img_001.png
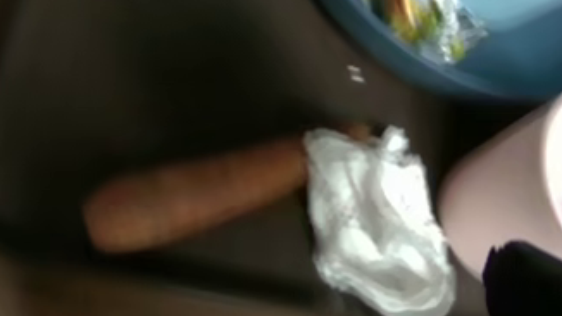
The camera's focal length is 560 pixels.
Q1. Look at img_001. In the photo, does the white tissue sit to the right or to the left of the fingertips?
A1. Right

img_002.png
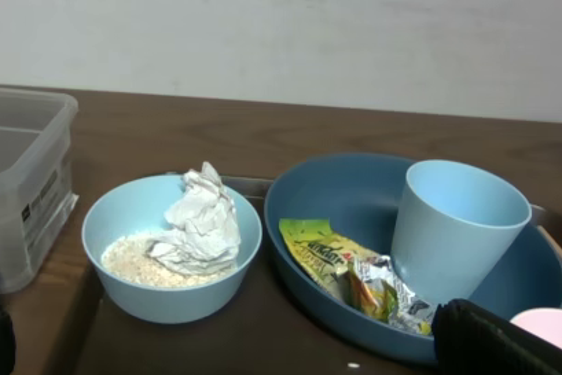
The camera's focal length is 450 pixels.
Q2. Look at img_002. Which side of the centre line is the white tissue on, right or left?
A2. Left

